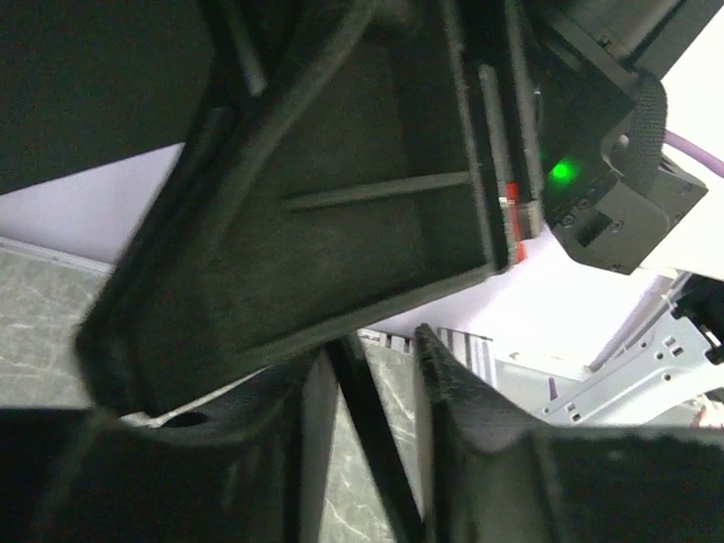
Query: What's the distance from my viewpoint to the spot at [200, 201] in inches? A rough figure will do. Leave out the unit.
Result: 3
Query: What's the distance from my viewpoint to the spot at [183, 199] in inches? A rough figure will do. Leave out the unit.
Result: 3
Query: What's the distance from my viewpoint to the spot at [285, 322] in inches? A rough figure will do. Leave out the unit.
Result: 3
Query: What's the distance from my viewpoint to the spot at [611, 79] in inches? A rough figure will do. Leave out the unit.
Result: 7
